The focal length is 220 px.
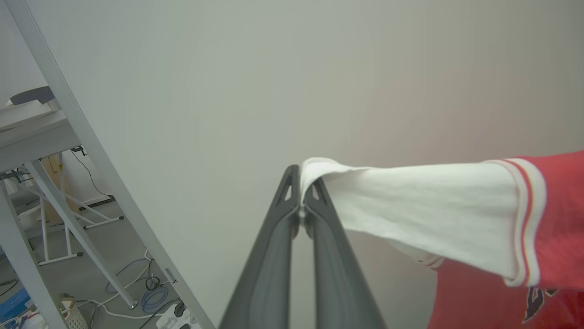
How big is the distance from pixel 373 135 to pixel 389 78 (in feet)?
0.225

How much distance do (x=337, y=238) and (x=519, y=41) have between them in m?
0.350

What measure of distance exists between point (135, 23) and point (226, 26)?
0.101 metres

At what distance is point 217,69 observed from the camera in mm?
253

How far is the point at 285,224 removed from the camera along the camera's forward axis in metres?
0.074

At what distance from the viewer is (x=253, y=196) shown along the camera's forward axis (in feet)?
1.013

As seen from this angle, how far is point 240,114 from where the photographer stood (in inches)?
10.67

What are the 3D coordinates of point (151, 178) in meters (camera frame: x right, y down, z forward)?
(-0.190, 0.029, 0.300)

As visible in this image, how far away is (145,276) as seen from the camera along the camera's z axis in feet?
3.497

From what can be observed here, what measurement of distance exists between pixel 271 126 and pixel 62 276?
1.834 metres

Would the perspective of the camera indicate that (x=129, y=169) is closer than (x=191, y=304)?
Yes

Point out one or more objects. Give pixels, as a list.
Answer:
- white sleeve (424, 214)
- garment (560, 220)

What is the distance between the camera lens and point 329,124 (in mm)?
276

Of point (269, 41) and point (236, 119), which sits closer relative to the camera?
point (269, 41)

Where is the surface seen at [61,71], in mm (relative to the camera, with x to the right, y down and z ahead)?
(-274, -103, 252)

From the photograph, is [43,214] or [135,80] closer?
[135,80]

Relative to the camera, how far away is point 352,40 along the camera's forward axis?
0.806 ft

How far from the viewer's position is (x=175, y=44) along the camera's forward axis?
0.801 ft
